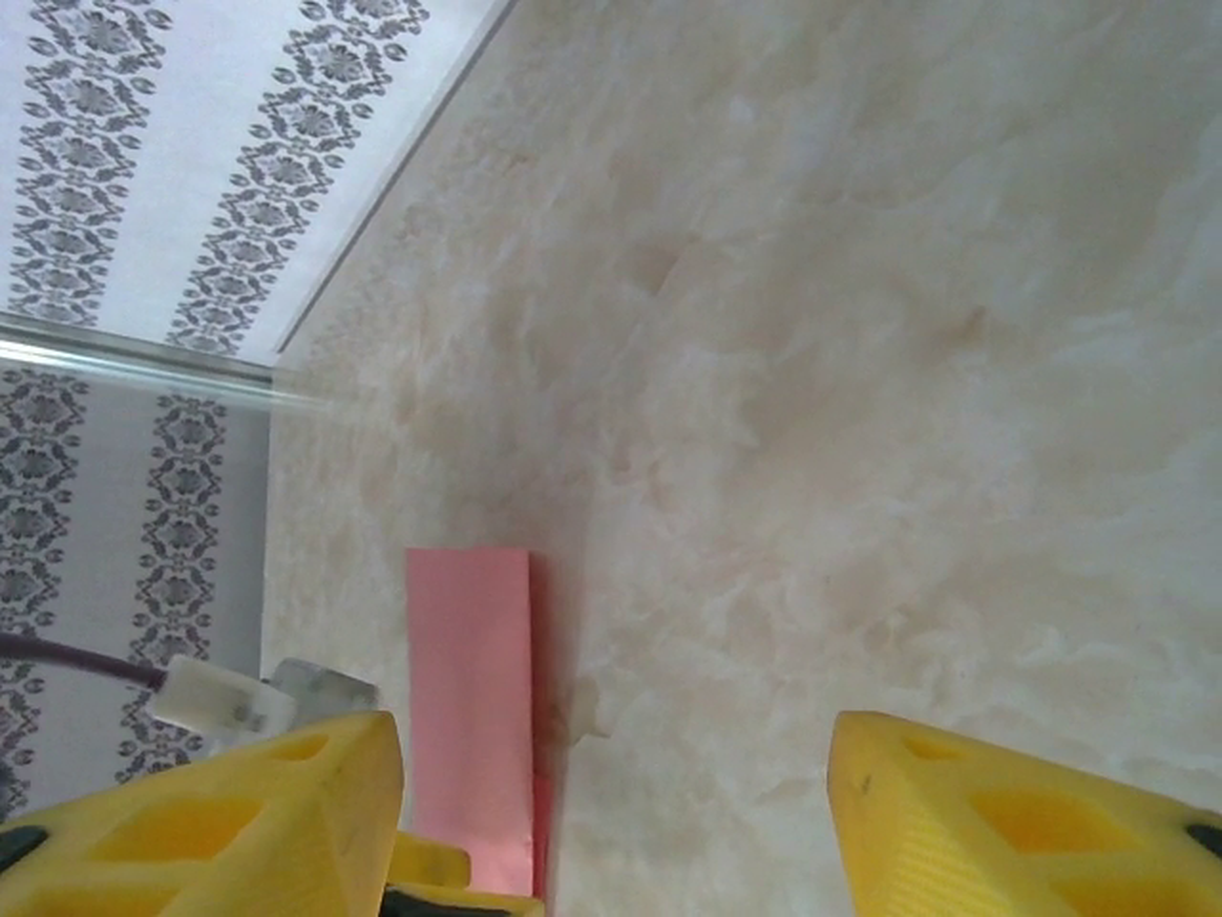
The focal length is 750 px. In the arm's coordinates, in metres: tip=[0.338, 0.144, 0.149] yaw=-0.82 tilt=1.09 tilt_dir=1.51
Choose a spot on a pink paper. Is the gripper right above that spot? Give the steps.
Pink paper: pixel (468, 597)
Going straight down, the gripper lands at: (1082, 703)
Error right in the picture ≈ -0.272 m
Error up in the picture ≈ 0.042 m
Picture right, in the arm's axes = (cos(yaw), sin(yaw)) = (cos(-0.82), sin(-0.82)) = (0.682, -0.731)
Picture up, in the arm's axes = (-sin(yaw), cos(yaw)) = (0.731, 0.682)
Move = error right * picture right + error up * picture up = -0.272 * (0.682, -0.731) + 0.042 * (0.731, 0.682) = (-0.155, 0.227) m
Target = tip + move = (0.338, 0.144) + (-0.155, 0.227) = (0.183, 0.371) m
Length of the move = sqrt((-0.155)^2 + 0.227^2) = 0.275 m
Lined up (within 0.02 m)? 0.275 >= 0.02, so no
